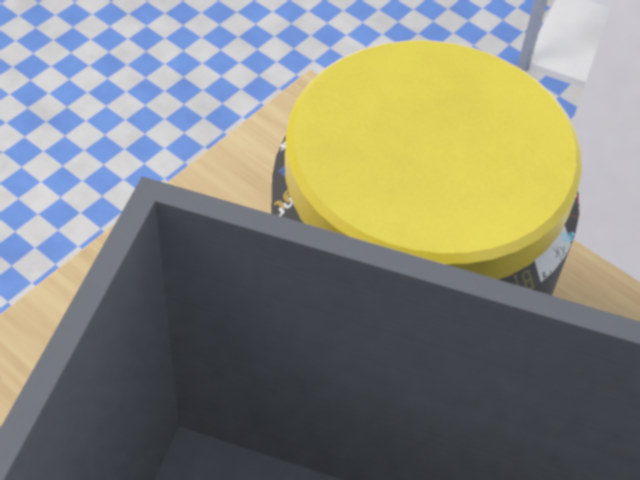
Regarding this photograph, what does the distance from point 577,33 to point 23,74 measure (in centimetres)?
86.6

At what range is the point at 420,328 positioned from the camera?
280 mm

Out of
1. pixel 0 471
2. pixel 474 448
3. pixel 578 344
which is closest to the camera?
pixel 0 471

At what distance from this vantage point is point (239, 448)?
364 millimetres

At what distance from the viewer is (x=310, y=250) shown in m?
0.270

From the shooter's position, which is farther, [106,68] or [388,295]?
[106,68]

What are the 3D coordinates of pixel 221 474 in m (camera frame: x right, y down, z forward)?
(-0.031, 0.074, 0.359)

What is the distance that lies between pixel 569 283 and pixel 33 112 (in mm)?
1362

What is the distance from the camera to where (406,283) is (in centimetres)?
26.8

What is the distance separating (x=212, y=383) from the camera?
33.8cm

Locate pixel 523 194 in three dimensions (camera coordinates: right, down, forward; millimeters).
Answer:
(54, -12, 301)

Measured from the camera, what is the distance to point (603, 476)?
307mm

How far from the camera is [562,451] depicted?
30.4 cm

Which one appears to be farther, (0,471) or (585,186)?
(585,186)

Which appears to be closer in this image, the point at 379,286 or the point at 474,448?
the point at 379,286

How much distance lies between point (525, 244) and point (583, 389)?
4.0 centimetres

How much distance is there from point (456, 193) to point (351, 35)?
5.002ft

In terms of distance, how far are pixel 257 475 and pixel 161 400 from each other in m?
0.045

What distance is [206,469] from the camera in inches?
14.15

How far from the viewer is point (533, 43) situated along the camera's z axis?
1.716 m

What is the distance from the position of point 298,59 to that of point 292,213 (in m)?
1.465

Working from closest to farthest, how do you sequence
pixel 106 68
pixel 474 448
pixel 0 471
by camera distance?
pixel 0 471, pixel 474 448, pixel 106 68

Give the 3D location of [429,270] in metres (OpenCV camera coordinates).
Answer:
(0.026, 0.007, 0.266)
